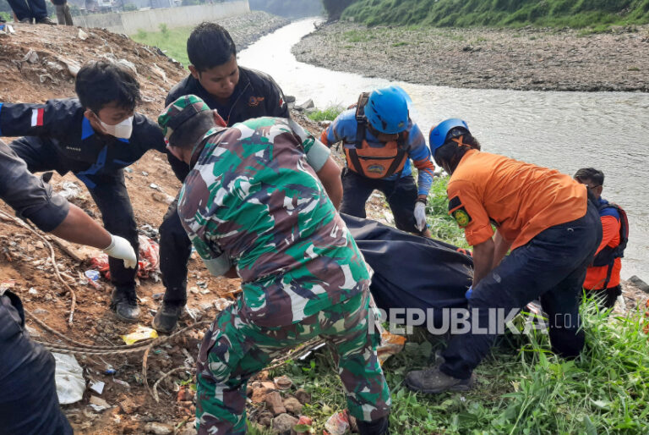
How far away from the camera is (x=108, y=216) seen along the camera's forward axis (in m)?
2.82

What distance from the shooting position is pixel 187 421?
7.78 ft

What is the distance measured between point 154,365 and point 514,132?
808cm

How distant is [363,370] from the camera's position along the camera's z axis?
76.2 inches

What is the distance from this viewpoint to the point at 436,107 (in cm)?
1095

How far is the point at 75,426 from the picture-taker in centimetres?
213

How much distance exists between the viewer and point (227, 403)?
182cm

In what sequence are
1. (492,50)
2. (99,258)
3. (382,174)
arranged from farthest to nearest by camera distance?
(492,50), (382,174), (99,258)

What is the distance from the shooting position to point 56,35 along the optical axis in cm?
771

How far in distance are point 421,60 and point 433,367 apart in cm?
1566

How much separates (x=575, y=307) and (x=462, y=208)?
86 cm

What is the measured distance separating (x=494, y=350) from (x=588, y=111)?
8.40 metres

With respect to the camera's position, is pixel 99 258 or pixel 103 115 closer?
pixel 103 115

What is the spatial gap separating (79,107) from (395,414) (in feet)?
7.56

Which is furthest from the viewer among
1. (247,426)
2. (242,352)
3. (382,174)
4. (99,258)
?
(382,174)

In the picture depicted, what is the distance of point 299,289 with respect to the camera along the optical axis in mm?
1663

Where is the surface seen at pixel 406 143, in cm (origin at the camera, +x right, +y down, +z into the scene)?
(65, -59, 385)

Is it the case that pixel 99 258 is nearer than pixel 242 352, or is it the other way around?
pixel 242 352

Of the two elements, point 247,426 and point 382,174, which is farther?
point 382,174

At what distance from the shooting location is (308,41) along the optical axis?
2809cm

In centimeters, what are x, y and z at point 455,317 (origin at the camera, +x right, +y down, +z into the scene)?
(74, 57, 272)

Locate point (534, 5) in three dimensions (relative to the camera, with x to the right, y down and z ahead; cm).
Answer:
(815, -822, 1870)

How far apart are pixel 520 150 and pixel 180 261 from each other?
22.6 feet
